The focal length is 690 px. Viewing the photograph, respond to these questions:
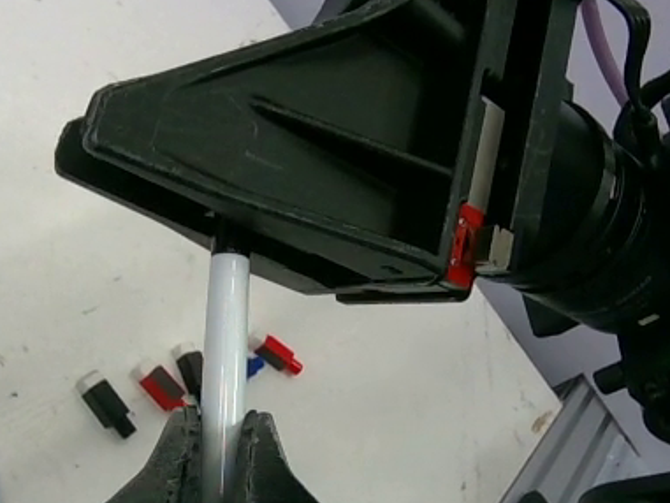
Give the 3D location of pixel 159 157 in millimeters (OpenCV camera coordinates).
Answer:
(-34, -18, 133)

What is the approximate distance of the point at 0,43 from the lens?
457 mm

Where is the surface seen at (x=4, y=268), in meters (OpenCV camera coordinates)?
(-0.184, 0.009, 0.367)

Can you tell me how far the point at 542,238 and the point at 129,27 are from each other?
1.498ft

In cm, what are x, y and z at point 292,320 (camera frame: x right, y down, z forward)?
(-3.1, 5.1, 49.4)

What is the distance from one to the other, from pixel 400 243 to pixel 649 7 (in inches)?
21.93

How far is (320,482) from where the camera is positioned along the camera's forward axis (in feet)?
1.413

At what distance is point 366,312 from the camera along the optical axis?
0.556 metres

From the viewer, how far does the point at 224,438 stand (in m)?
0.123

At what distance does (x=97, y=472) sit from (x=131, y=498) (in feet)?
0.909

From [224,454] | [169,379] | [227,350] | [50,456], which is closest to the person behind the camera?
[224,454]

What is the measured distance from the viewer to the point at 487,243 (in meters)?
0.161

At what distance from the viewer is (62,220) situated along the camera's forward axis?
0.410 meters

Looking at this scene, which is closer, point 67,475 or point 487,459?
point 67,475

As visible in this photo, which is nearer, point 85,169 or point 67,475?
point 85,169

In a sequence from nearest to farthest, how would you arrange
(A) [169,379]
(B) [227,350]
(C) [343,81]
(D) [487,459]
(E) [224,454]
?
(E) [224,454]
(B) [227,350]
(C) [343,81]
(A) [169,379]
(D) [487,459]

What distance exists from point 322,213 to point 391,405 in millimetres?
386

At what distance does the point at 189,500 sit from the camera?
0.094m

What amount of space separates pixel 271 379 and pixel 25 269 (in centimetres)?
17.1

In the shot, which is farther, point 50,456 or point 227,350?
point 50,456

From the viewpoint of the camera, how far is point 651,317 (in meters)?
0.239

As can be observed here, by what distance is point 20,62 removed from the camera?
45.9 centimetres

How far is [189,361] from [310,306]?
0.133 metres
